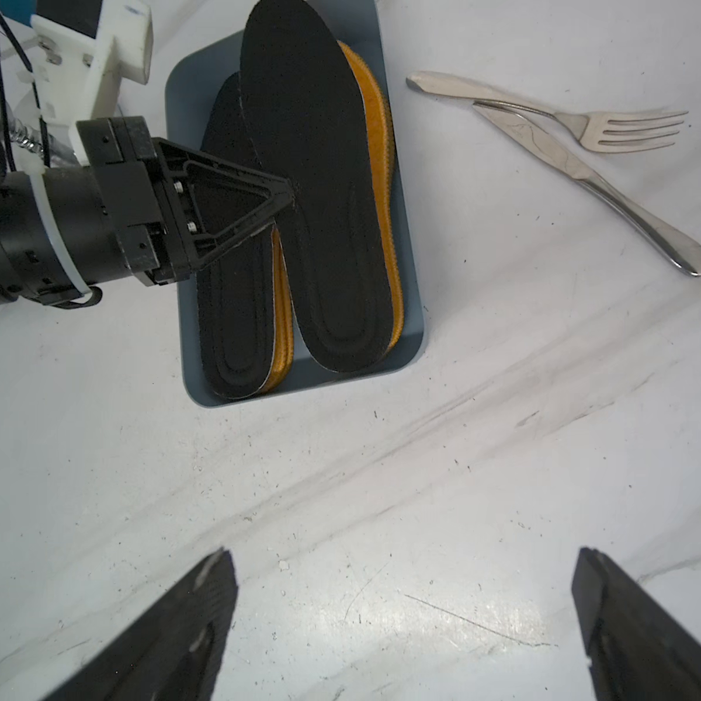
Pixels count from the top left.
Question: How far ahead along the tool axis is the fork at (610, 132) from the TCP?
Answer: Moving straight along its axis, the tool tip reaches the level of the fork at (610, 132) after 23.5 cm.

Question: Up or down in my own frame, to aim at the fork at (610, 132)?
Answer: Aiming the end effector at the fork at (610, 132) requires, in the camera image, a move up.

Question: Quick one: is the fork at (610, 132) leftward of the tool tip? Reply YES or NO.
Answer: NO

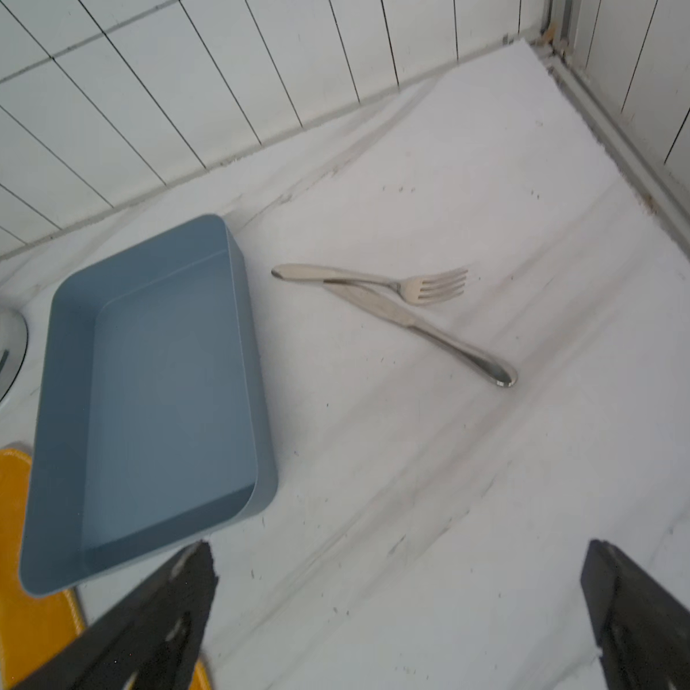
Question: How far ahead along the tool axis is the shallow blue-grey plastic storage box at (152, 458) from the TCP?
Answer: Moving straight along its axis, the tool tip reaches the level of the shallow blue-grey plastic storage box at (152, 458) after 18.8 cm.

Question: Quick one: is the fork at (421, 291) leftward of the tool tip? Reply YES or NO.
Answer: NO

